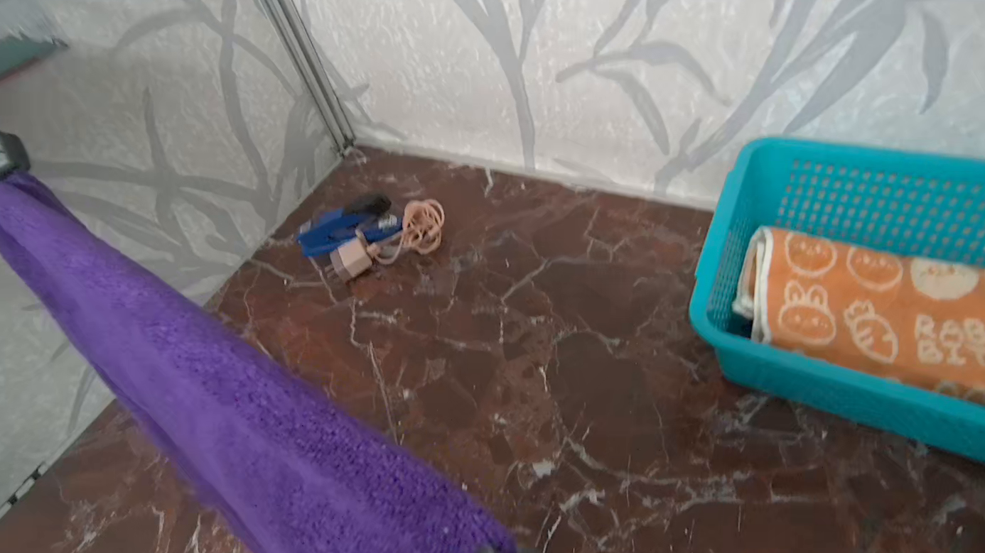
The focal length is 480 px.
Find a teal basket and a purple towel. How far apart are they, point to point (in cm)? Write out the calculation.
Teal basket: at (781, 192), depth ≈ 52.9 cm
Purple towel: at (354, 524), depth ≈ 11.7 cm
Offset across the image ≈ 37.9 cm
Depth offset = 52.9 − 11.7 = 41.2 cm
Total distance = √(offset across the image² + depth offset²) = √(37.9² + 41.2²) = 56.0 cm
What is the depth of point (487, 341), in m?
0.560
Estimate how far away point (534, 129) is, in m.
0.710
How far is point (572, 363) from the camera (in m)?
0.520
